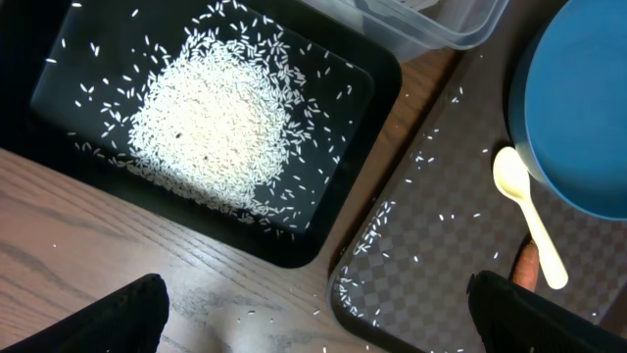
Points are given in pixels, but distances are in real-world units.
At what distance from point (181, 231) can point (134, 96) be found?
12.0 cm

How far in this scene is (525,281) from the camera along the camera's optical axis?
30.0cm

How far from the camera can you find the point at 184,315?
0.289 meters

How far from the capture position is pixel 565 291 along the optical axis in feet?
1.062

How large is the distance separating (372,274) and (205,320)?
0.528ft

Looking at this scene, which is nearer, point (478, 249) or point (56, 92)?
point (56, 92)

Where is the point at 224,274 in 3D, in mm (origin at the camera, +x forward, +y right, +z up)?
(288, -83, -88)

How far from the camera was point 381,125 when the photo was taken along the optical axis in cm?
25.5

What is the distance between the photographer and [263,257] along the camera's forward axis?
0.254m

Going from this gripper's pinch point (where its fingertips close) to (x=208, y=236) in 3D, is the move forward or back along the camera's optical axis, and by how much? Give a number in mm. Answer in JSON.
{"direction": "forward", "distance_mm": 160}

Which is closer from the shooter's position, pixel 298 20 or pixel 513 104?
pixel 298 20

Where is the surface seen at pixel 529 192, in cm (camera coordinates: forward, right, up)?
(29.4, 19.9, -1.5)

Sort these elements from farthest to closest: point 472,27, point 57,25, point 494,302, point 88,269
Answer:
point 88,269
point 57,25
point 472,27
point 494,302

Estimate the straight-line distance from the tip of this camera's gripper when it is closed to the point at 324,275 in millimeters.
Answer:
211

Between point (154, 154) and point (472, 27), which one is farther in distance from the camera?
point (154, 154)

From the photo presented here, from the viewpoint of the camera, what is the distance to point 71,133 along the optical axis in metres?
0.257

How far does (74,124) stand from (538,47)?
374mm

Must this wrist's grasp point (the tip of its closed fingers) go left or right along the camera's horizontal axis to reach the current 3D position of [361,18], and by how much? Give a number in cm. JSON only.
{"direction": "right", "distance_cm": 3.3}

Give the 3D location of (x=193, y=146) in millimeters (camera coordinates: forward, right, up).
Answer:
(268, -103, 26)

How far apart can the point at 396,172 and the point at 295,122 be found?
10.1cm

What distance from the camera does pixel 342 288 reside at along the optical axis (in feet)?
0.978

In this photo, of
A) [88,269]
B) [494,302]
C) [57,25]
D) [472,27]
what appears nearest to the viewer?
[494,302]

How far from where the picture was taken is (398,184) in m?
0.291

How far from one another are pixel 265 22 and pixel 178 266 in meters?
0.224

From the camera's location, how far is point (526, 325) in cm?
6.8

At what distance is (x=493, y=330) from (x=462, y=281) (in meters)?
0.257

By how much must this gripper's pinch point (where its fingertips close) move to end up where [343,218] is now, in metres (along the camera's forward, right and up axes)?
(0.198, 0.026, -0.004)
